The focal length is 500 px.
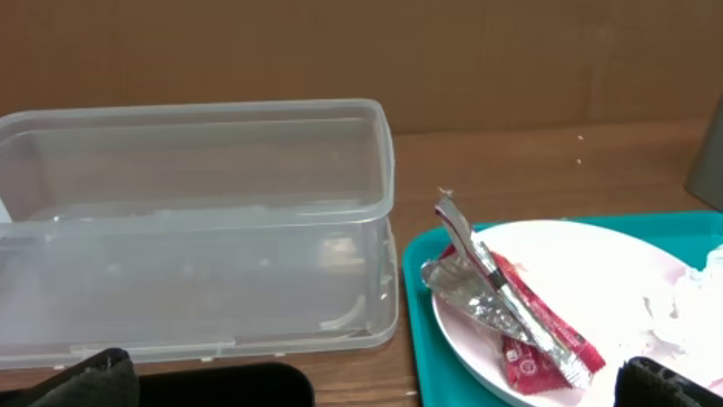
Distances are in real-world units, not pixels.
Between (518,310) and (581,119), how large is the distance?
433mm

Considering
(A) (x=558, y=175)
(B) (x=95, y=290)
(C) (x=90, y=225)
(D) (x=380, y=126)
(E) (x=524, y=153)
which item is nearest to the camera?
(C) (x=90, y=225)

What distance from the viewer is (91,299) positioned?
0.301 metres

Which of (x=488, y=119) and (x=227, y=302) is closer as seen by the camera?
(x=227, y=302)

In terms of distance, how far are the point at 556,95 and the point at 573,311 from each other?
1.170 ft

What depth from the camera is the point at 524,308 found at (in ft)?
0.895

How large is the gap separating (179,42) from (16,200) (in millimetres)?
233

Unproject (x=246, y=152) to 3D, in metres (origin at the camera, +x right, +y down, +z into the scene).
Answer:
(-0.099, -0.044, 0.438)

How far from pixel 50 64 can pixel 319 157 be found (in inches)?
13.49

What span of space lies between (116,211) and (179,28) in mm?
214

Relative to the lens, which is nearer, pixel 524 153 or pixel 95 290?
pixel 95 290

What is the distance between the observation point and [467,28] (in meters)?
0.559

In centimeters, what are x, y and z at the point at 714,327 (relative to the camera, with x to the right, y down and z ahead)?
(20.2, 7.1, 27.8)

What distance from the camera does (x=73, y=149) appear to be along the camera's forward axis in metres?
0.432

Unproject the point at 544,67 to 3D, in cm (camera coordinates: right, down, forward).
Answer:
(21.8, -16.2, 58.6)

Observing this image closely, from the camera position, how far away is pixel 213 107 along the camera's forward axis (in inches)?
16.66

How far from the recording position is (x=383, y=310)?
32.2 cm

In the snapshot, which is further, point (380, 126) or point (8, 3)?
point (8, 3)

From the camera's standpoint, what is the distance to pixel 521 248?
1.245 feet

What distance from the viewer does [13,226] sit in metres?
0.270

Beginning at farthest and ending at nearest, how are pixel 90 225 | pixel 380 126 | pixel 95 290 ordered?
pixel 380 126 → pixel 95 290 → pixel 90 225

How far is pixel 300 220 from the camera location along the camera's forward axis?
0.875 ft

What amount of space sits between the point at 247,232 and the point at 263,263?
26 mm
